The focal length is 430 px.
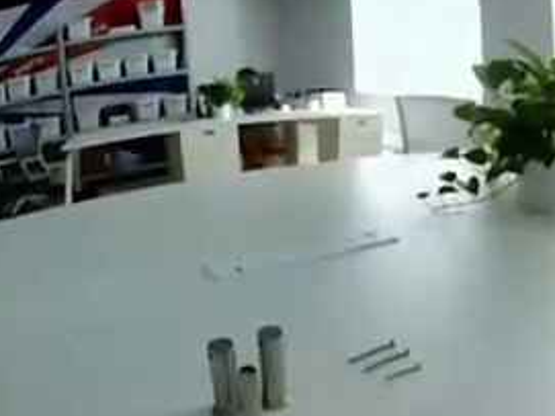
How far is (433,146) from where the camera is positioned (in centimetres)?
172.8

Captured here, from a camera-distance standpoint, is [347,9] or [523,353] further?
[347,9]

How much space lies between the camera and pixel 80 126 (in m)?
4.71

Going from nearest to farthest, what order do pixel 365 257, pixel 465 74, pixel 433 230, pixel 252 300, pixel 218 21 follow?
1. pixel 252 300
2. pixel 365 257
3. pixel 433 230
4. pixel 465 74
5. pixel 218 21

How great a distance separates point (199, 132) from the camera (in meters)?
2.92

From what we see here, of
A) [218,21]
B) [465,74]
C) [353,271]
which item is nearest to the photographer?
[353,271]

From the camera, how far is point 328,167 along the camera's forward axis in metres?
1.22

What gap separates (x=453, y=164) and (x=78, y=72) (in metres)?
4.58

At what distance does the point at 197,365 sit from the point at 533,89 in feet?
2.77

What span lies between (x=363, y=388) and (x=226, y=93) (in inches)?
126.83

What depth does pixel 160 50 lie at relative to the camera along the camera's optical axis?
197.57 inches

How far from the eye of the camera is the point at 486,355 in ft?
1.17

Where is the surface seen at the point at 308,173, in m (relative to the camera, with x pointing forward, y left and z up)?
(1.129, -0.080, 0.092)

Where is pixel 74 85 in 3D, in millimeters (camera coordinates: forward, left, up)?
(4538, 2284, 1525)

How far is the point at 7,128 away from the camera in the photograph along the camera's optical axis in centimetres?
440.3

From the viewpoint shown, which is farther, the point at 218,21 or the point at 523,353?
the point at 218,21

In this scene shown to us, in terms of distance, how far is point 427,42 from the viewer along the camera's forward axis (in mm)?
3380

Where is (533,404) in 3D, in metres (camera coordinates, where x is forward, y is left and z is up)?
(0.286, -0.216, -0.148)

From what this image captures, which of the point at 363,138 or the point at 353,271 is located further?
the point at 363,138

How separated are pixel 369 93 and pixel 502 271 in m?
3.96

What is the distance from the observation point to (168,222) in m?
0.78

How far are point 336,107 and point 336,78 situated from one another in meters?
0.99

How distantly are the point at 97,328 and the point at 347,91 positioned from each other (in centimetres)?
449.4
